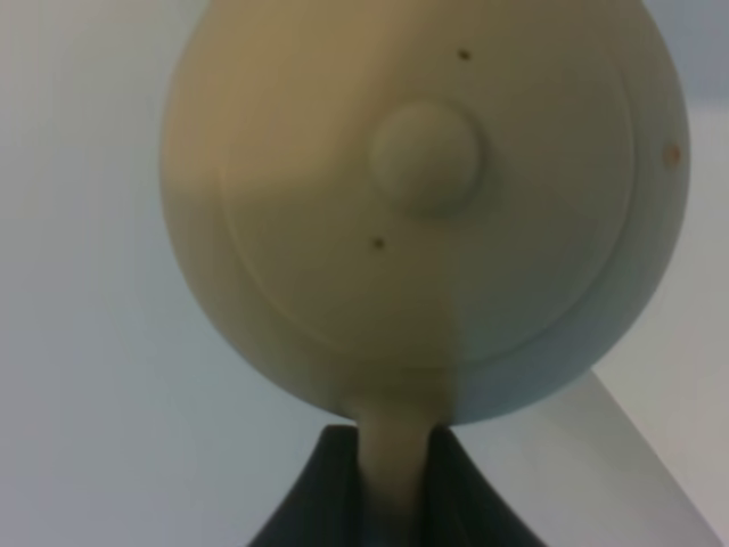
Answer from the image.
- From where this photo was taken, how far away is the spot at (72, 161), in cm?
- Around 29 cm.
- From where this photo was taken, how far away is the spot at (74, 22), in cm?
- Around 28 cm.
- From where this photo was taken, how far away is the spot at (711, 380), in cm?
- Around 31 cm.
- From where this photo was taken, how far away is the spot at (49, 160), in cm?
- Around 28 cm.
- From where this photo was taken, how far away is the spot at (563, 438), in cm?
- Around 37 cm.
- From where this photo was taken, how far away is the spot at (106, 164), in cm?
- Around 29 cm.
